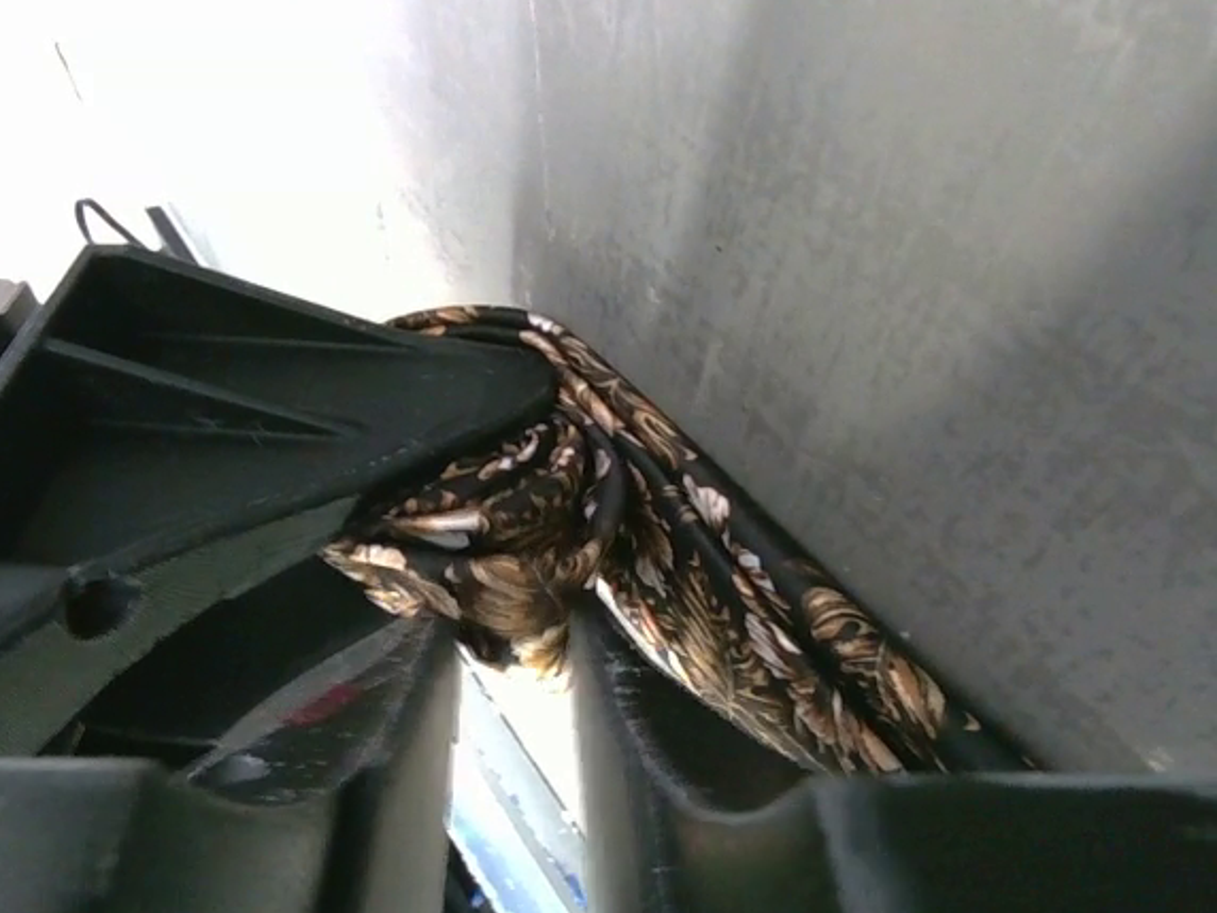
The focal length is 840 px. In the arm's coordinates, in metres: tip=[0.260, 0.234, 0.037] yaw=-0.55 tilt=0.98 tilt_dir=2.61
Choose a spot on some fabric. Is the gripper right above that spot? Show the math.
Fabric: pixel (605, 501)
Spot straight below the gripper: (622, 540)
Offset right in the image ≈ 0.006 m (measured parallel to the ground, though from here the point appears left of the landing spot)
Offset up in the image ≈ 0.026 m
Image right, in the arm's axes = (cos(yaw), sin(yaw)) = (cos(-0.55), sin(-0.55)) = (0.853, -0.523)
Image up, in the arm's axes = (-sin(yaw), cos(yaw)) = (0.523, 0.853)
Move = offset right · image right + offset up · image up = 0.006 · (0.853, -0.523) + 0.026 · (0.523, 0.853) = (0.019, 0.019) m
Target = tip + move = (0.260, 0.234) + (0.019, 0.019) = (0.279, 0.253) m
Distance to move = √(0.019² + 0.019²) = 0.027 m
Lined up (within 0.02 m)? 0.027 ≥ 0.02, so no
